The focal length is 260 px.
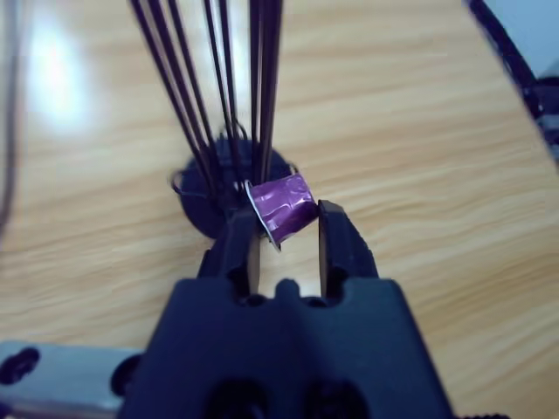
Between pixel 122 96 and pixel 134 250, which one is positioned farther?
pixel 122 96

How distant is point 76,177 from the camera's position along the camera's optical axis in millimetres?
241

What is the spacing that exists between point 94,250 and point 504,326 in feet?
1.306

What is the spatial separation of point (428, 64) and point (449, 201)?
7.56 inches

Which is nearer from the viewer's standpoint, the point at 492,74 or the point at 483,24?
the point at 492,74

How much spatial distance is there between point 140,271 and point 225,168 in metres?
0.121

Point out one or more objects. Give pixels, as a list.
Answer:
- wire rack (224, 132)

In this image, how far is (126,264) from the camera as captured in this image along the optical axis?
0.748ft

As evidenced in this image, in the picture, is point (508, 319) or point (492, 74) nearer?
point (508, 319)

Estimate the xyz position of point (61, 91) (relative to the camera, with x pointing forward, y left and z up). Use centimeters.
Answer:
(26.1, 23.2, 13.4)

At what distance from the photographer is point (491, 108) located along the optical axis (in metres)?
0.334

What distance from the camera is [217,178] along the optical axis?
0.810 ft

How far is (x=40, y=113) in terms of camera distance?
0.825 feet

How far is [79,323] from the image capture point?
212 mm

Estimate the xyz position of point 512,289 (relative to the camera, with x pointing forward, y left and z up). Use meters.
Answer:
(0.269, -0.238, -0.072)

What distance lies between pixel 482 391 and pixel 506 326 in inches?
2.69

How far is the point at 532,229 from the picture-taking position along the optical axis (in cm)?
29.3

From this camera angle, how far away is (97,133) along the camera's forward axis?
10.02 inches
